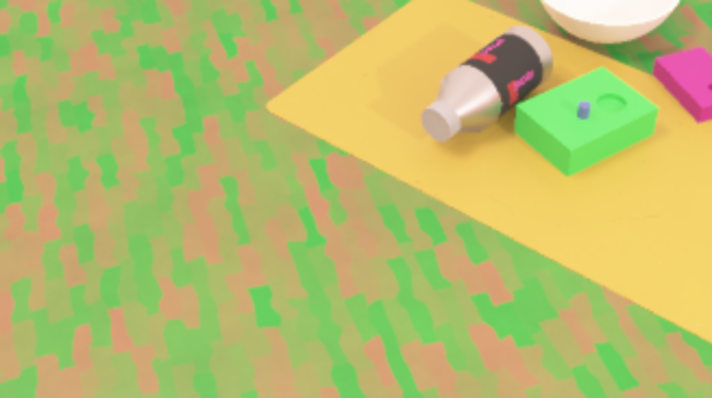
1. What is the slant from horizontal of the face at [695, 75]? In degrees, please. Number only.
0
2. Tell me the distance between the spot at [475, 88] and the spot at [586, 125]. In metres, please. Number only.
0.09
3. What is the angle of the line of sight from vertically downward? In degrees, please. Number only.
46
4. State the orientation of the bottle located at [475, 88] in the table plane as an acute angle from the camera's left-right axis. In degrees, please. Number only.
47
